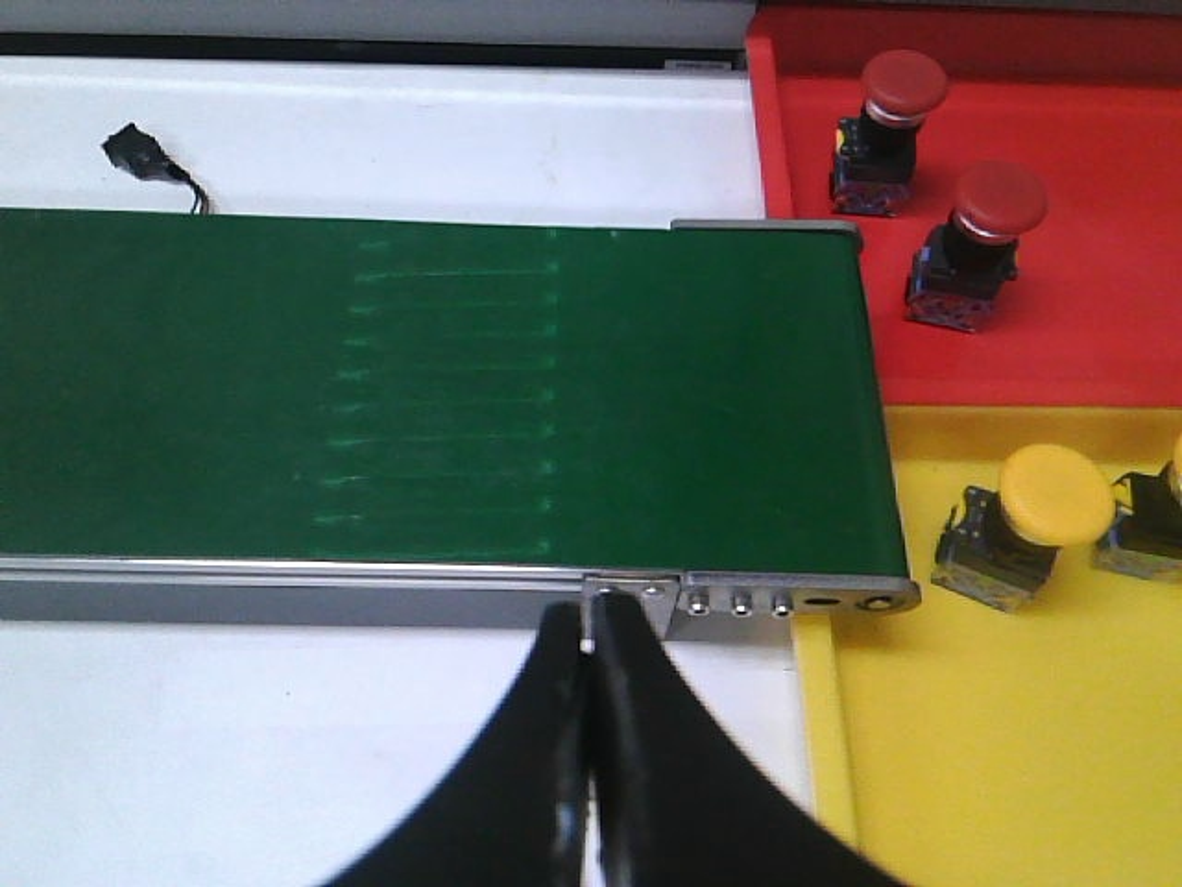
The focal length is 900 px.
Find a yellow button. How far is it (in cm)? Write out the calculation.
Pixel: (1057, 498)
Edges: (1000, 495), (1112, 495)
Size in pixels = 1112 - 1000 = 112 px
Real size: about 3.6 cm
Depth = focal length * real size / size in pixels = 900 * 3.6 / 112 = 28.9 cm
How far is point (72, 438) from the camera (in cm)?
32.2
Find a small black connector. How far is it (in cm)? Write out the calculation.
Pixel: (133, 152)
Edges: (112, 137), (211, 203)
Size in pixels = sqrt((211 - 112)^2 + (203 - 137)^2) = 119 px
Real size: about 6.3 cm
Depth = focal length * real size / size in pixels = 900 * 6.3 / 119 = 47.6 cm
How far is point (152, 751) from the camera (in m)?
0.334
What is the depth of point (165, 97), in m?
0.500
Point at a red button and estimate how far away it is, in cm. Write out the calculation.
Pixel: (905, 82)
Edges: (863, 84), (946, 84)
Size in pixels = 946 - 863 = 83 px
Real size: about 3.6 cm
Depth = focal length * real size / size in pixels = 900 * 3.6 / 83 = 39.0 cm
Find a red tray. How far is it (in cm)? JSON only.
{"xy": [1064, 93], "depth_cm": 50.5}
